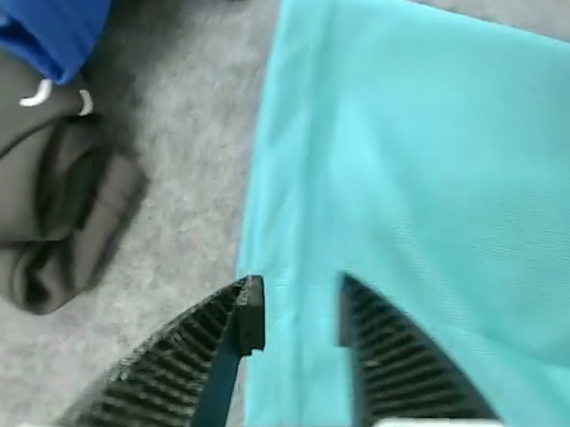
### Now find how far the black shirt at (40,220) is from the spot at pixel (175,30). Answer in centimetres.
8.3 centimetres

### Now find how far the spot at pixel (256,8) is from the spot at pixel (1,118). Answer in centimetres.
9.5 centimetres

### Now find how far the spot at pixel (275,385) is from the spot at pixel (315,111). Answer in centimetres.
10.3 centimetres

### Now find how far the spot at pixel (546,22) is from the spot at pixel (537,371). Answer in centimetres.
12.6 centimetres

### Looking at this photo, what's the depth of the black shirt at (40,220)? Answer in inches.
6.4 inches

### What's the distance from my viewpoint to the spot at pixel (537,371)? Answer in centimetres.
18.2 centimetres

